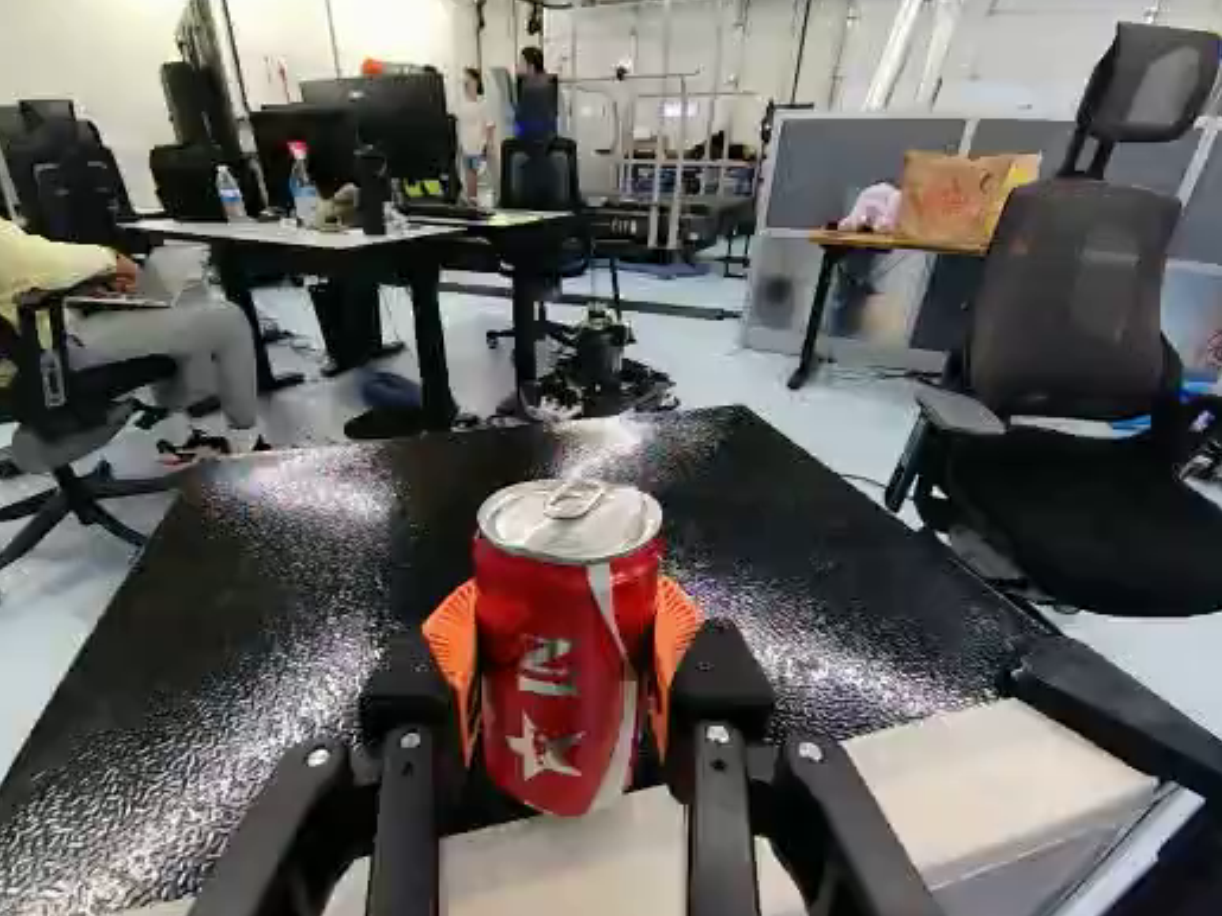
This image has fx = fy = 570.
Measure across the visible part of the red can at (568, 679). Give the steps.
Actual size ≈ 10.6 cm
Endpoints: (568, 482), (568, 815)
Size in pixels = 815 - 482 = 333 px
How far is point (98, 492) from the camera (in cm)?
168.4
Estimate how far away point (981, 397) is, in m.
1.146
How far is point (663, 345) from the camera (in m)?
3.539
